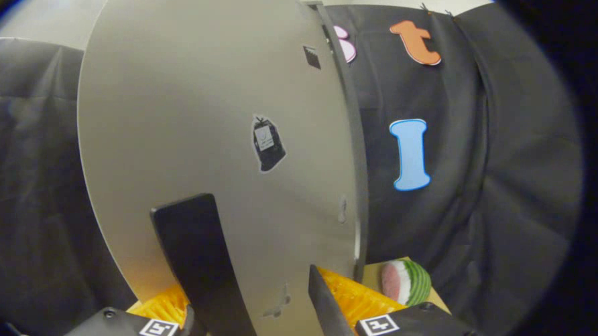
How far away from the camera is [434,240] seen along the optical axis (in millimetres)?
812

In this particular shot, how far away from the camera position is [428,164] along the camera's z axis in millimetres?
763

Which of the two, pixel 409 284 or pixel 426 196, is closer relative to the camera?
pixel 409 284

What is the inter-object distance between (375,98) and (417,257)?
2.667 ft

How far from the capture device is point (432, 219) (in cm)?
79.7

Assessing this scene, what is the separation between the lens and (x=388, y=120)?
768 millimetres

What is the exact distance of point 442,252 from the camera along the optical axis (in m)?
0.817

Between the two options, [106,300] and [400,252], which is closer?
[106,300]

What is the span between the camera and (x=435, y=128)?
73.1cm

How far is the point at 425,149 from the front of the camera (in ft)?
2.479

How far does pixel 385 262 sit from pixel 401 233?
0.158 m

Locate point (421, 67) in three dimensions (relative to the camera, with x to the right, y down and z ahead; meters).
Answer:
(0.508, -0.470, 0.693)

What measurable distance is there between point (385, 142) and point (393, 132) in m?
0.055

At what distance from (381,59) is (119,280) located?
1445 millimetres

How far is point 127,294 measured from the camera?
529 millimetres

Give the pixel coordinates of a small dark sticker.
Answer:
(267, 143)

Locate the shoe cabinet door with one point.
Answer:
[209,135]

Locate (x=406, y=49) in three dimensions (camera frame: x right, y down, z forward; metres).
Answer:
(0.459, -0.556, 0.690)
